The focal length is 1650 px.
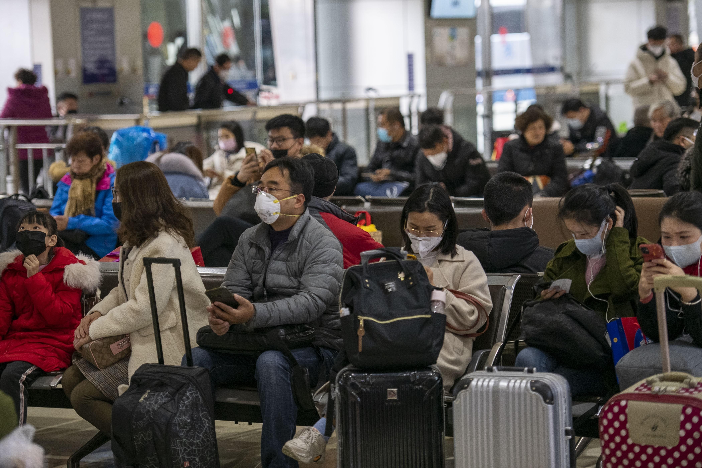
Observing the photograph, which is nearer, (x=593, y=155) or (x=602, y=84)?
(x=593, y=155)

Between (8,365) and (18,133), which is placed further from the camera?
(18,133)

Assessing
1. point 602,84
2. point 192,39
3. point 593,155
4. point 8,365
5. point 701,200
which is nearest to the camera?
point 701,200

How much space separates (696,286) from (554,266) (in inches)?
77.8

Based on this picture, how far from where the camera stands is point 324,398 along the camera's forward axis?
22.7 feet

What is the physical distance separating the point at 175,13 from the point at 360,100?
7.23 metres

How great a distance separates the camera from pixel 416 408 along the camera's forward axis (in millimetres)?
6059

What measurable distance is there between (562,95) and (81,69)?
26.5ft

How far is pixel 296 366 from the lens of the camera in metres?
6.85

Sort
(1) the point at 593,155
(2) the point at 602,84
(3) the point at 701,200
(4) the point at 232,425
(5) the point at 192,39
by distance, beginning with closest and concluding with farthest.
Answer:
(3) the point at 701,200
(4) the point at 232,425
(1) the point at 593,155
(2) the point at 602,84
(5) the point at 192,39

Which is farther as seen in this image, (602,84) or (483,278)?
(602,84)

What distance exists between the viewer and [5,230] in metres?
10.7

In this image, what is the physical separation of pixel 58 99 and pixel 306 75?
23.5ft

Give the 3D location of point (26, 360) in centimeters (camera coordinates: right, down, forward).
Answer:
(-155, 60, 787)

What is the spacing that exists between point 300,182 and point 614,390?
1.87m

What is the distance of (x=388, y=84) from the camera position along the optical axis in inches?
1277

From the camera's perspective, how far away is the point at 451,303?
6633 millimetres

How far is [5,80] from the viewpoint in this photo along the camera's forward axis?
29281 mm

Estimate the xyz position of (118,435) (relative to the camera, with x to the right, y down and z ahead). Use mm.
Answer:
(-949, 825, 6738)

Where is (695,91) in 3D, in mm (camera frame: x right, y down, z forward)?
(2583, -1065, 12352)

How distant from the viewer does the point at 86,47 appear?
27859 millimetres

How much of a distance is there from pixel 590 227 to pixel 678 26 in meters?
28.7

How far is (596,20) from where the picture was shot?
3497cm
